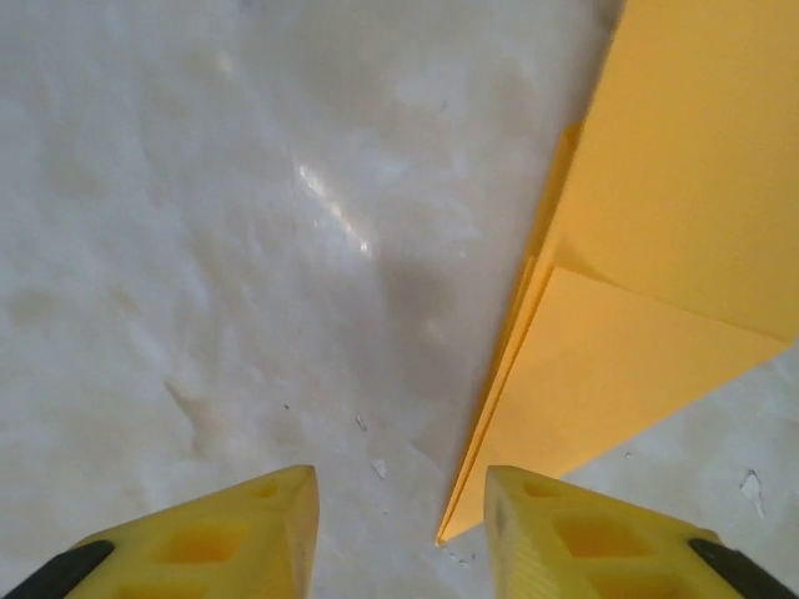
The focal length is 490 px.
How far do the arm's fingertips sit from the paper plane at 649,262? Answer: 4.5 inches.
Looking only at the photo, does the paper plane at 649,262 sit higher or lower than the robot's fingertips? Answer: Higher.
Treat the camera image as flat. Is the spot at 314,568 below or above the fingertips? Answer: Below.
